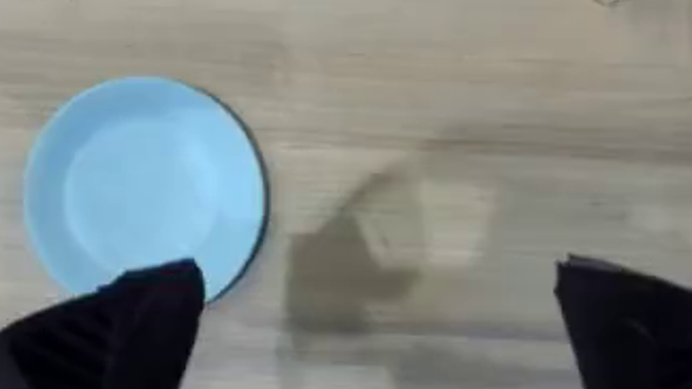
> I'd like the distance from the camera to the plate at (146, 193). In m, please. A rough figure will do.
About 0.38 metres
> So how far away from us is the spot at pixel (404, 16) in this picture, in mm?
About 371 millimetres
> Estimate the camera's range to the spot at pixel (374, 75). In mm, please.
About 373 millimetres
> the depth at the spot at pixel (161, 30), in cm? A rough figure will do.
About 38 centimetres
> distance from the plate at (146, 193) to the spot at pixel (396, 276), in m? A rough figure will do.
About 0.13 metres
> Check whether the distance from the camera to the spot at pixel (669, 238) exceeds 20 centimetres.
Yes
